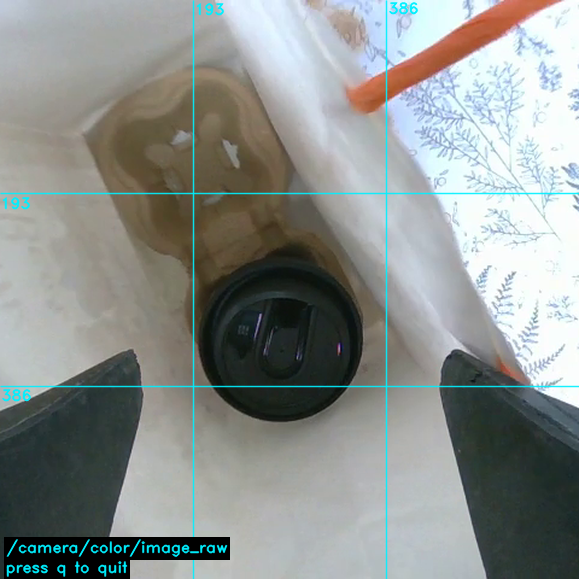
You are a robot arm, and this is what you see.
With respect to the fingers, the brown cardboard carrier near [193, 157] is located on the left.
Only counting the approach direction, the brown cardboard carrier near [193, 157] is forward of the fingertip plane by 8.1 inches.
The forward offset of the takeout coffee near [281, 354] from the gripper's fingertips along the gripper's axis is 2.8 inches.
